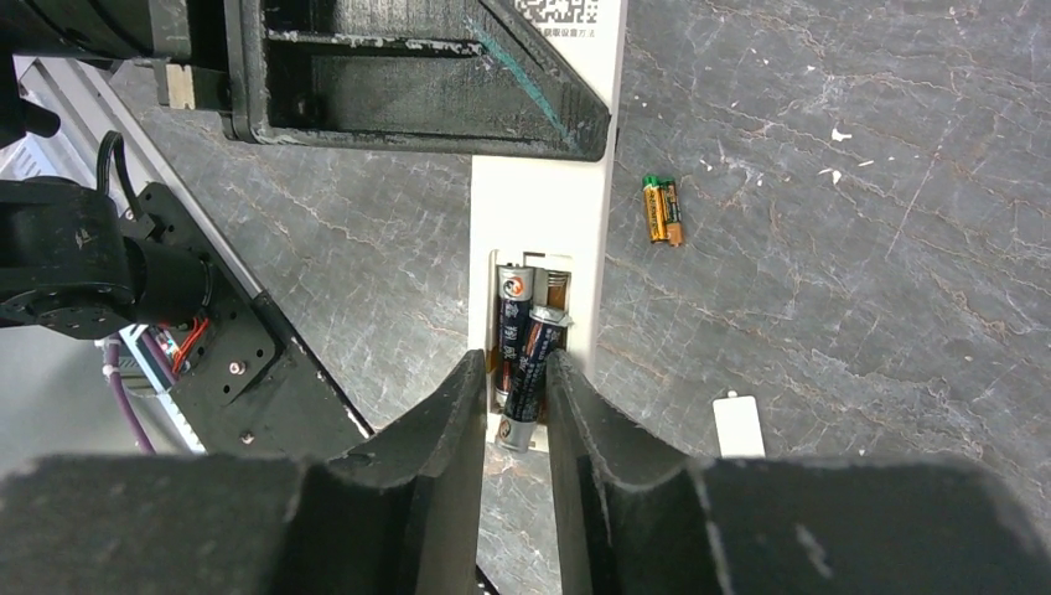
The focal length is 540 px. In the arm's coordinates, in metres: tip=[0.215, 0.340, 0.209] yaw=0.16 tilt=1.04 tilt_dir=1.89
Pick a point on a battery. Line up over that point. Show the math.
Battery: at (549, 322)
Going straight down, the gripper lands at: (517, 359)
Gap right in the picture ≈ 0.011 m
Gap up in the picture ≈ 0.009 m
Picture right, in the arm's axes = (cos(yaw), sin(yaw)) = (cos(0.16), sin(0.16)) = (0.987, 0.159)
Picture up, in the arm's axes = (-sin(yaw), cos(yaw)) = (-0.159, 0.987)
Move = gap right × picture right + gap up × picture up = 0.011 × (0.987, 0.159) + 0.009 × (-0.159, 0.987) = (0.009, 0.011) m
Target = tip + move = (0.215, 0.340) + (0.009, 0.011) = (0.224, 0.351) m
Length of the move = √(0.009² + 0.011²) = 0.014 m
Lined up already (within 0.02 m)? 0.014 < 0.02, so yes
